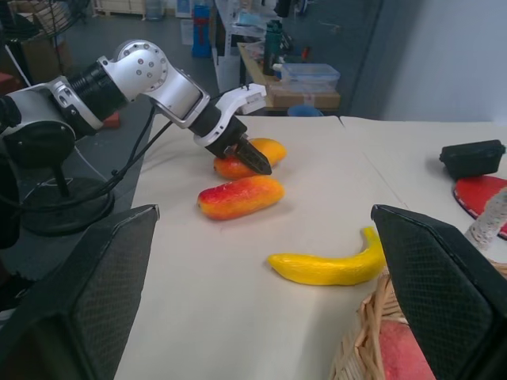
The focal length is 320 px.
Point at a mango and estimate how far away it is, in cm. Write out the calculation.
Location: (242, 197)
Edges: (200, 210), (280, 185)
Apparent size = sqrt((280 - 200)**2 + (210 - 185)**2) = 84 px
Actual size ~ 10.9 cm
Depth = focal length * actual size / apparent size = 320 * 10.9 / 84 = 41.5 cm
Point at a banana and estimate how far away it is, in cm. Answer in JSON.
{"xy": [306, 269], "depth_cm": 32.7}
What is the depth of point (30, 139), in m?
0.32
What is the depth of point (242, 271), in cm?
34.3
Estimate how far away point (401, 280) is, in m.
0.08
